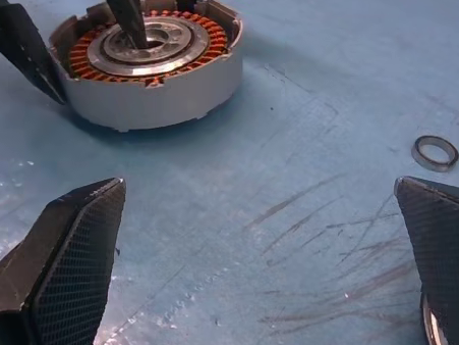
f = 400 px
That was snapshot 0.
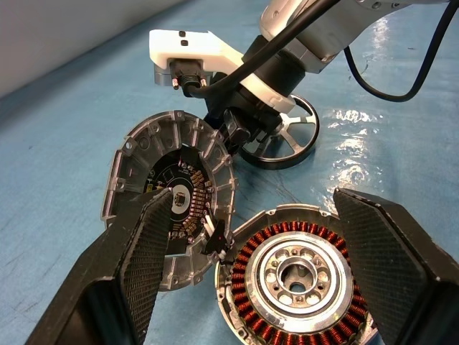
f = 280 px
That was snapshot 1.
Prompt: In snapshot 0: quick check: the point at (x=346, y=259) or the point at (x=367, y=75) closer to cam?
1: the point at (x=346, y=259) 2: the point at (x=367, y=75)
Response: 1

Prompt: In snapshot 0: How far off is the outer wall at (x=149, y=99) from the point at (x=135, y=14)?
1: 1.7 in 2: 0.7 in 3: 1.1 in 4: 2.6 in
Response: 1

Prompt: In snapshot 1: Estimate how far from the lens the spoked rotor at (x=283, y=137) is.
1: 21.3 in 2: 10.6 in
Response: 2

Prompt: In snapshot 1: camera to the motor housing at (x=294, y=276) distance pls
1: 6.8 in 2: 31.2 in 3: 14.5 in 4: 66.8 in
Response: 1

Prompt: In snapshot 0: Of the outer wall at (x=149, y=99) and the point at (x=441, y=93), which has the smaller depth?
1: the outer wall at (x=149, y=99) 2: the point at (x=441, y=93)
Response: 1

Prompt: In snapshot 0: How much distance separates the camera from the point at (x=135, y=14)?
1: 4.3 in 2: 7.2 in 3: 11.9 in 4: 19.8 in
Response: 2

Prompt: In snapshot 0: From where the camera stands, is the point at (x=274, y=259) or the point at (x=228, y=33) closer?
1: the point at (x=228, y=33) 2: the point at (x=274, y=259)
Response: 2

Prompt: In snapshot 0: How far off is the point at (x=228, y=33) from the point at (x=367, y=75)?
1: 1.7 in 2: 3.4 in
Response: 2

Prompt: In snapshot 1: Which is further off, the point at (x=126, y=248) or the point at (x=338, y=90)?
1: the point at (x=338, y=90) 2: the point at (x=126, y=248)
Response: 1

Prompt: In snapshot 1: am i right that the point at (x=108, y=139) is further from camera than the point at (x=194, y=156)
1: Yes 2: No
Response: 1

